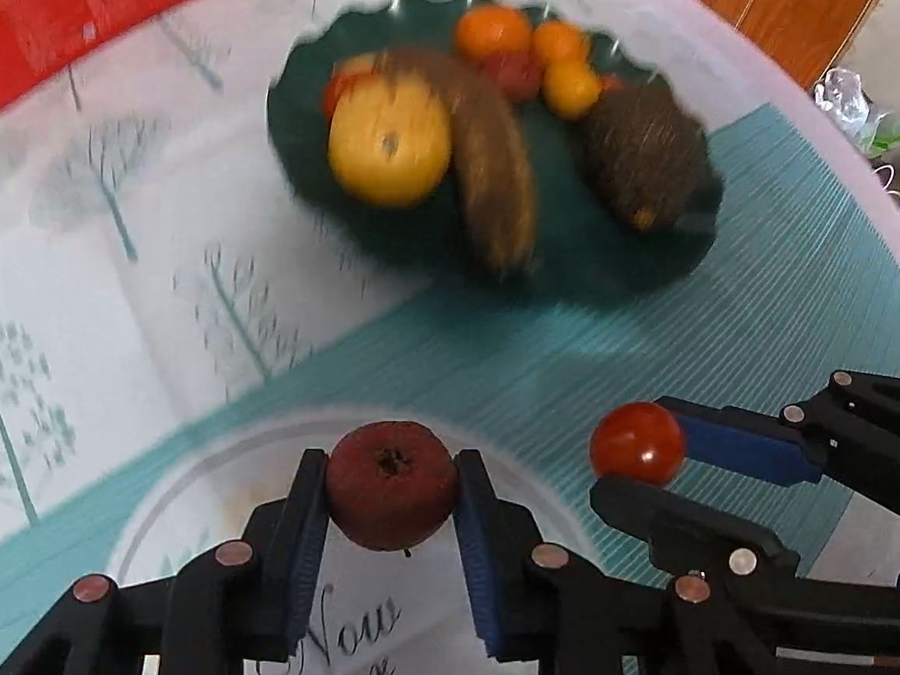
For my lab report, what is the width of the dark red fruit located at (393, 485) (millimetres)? 31 millimetres.
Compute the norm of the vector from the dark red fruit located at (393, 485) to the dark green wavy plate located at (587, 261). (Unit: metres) 0.147 metres.
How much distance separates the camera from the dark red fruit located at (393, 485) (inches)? 4.1 inches.
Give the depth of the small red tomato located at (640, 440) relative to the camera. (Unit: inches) 4.4 inches.
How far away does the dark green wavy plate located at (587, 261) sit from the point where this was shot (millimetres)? 198 millimetres.
